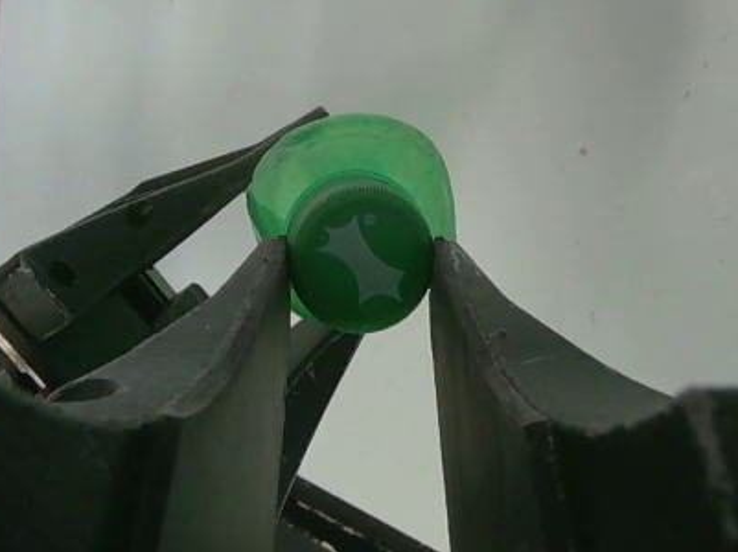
How far does the TCP still need to travel forward to reach the level of the green bottle? Use a full sentence.
Measured along the approach axis, the fingertips are short of the green bottle by 12 mm.

L/R offset to the green bottle from the tips? Use a full sentence.
The lateral offset of the green bottle from the gripper fingertips is 2 mm to the left.

Say how far the tool tip is from the green cap. Use a full sentence.
The distance from the fingertips to the green cap is 4 mm.

